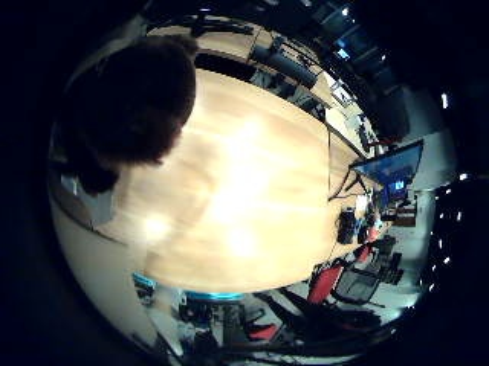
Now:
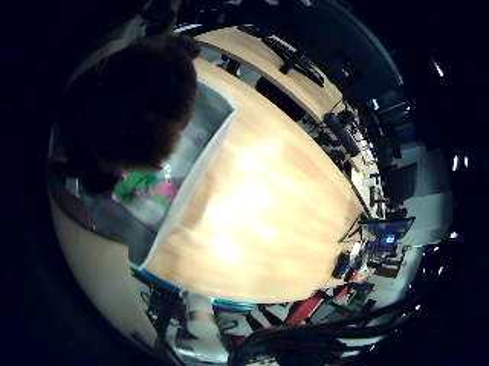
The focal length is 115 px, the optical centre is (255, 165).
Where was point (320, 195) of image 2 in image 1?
[270, 140]
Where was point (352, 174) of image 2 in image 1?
[326, 115]
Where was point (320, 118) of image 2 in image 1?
[243, 56]
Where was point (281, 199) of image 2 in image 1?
[204, 153]
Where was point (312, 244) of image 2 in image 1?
[280, 207]
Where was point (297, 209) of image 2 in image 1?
[233, 162]
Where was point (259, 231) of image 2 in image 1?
[182, 197]
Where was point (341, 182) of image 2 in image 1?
[306, 122]
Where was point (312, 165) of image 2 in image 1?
[247, 107]
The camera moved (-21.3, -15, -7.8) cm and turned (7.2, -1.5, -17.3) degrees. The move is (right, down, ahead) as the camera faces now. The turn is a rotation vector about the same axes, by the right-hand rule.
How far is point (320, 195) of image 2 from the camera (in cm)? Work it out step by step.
In image 1: (270, 140)
Lens distortion: too large to triangulate
Depth by eye: about 46.5 cm
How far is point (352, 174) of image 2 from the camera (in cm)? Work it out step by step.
In image 1: (326, 115)
Lens distortion: too large to triangulate
Depth by eye: about 72.1 cm
